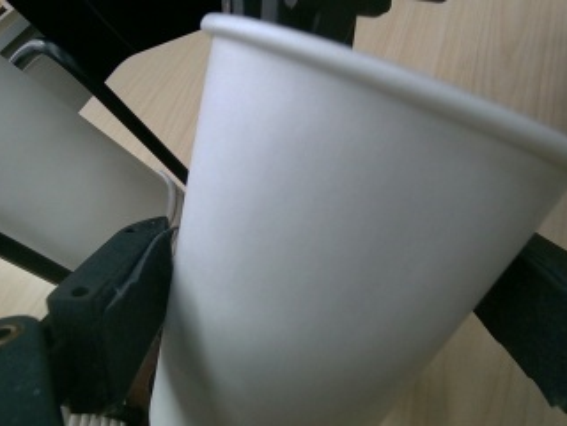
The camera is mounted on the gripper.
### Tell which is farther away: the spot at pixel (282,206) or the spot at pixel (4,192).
spot at pixel (4,192)

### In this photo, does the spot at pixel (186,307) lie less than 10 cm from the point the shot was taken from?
yes

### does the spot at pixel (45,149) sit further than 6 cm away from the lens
yes

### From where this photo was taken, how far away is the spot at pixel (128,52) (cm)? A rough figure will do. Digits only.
138

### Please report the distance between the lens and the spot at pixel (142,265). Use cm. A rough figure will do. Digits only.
7

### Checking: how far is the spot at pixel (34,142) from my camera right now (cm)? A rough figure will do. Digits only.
14

